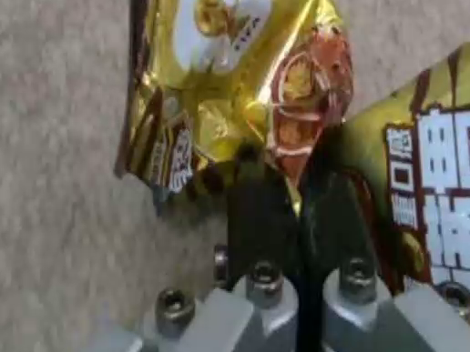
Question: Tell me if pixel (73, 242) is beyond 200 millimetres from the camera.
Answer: no

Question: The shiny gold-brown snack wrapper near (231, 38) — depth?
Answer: 114 millimetres

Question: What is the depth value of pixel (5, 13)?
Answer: 144 millimetres

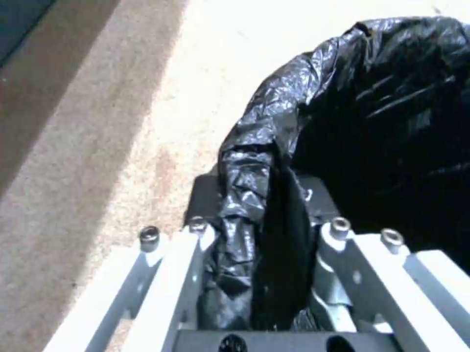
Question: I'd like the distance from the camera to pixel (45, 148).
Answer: 355 millimetres

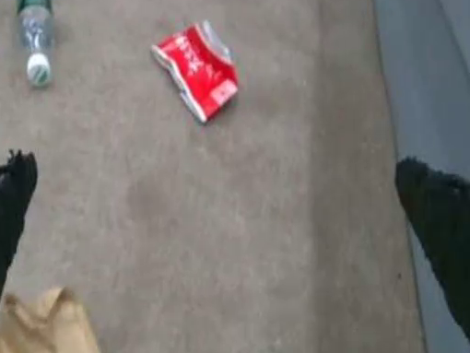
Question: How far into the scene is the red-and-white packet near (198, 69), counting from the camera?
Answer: 687 millimetres

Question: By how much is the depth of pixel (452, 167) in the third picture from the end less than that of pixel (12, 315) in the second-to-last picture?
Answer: 171 millimetres

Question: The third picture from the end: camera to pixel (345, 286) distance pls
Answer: 91 millimetres

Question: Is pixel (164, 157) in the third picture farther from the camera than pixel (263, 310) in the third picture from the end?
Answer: yes

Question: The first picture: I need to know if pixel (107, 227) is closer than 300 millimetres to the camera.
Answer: yes

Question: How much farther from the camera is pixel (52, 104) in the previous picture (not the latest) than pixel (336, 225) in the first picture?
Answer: 276 millimetres

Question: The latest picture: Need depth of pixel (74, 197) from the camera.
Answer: 518 millimetres

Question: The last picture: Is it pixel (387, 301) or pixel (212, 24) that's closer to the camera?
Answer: pixel (387, 301)

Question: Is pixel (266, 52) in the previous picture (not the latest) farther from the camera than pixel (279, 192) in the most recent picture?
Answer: no

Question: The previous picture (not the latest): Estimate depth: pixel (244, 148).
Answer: 119 millimetres

